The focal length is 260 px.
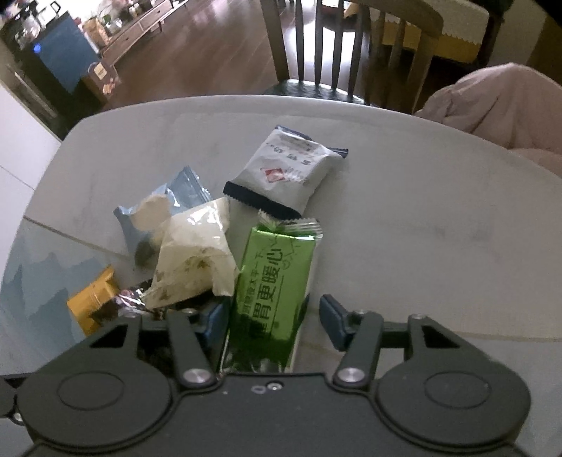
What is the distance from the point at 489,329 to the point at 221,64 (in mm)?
1902

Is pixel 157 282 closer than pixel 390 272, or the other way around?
pixel 157 282

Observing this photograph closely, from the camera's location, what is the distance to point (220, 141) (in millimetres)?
232

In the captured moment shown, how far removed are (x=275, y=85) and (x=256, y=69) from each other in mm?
914

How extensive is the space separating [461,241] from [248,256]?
16.5 cm

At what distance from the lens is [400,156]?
201 millimetres

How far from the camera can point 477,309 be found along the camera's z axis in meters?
0.152

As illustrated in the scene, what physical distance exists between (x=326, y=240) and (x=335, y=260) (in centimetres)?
1.6

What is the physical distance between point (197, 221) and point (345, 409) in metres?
0.136

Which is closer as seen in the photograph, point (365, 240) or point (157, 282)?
point (157, 282)

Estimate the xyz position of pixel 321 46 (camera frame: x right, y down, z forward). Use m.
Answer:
(0.124, -0.532, 0.569)

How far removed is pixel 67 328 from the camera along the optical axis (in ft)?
0.637

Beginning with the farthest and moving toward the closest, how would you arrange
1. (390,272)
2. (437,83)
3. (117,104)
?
(117,104) → (437,83) → (390,272)

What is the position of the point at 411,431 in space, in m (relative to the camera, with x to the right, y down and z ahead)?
(0.026, 0.037, 0.035)

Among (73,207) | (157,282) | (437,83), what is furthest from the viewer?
(437,83)

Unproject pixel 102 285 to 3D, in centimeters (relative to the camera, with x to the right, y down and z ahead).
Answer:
(-14.3, 3.8, 17.9)

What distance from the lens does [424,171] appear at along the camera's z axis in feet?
0.637

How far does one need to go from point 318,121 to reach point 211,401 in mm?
234

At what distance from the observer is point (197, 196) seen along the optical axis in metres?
0.212

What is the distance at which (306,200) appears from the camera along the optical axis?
0.629ft

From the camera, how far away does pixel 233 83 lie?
135.6 centimetres

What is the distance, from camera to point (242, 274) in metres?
0.152

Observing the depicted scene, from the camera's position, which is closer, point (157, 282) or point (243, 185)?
point (157, 282)
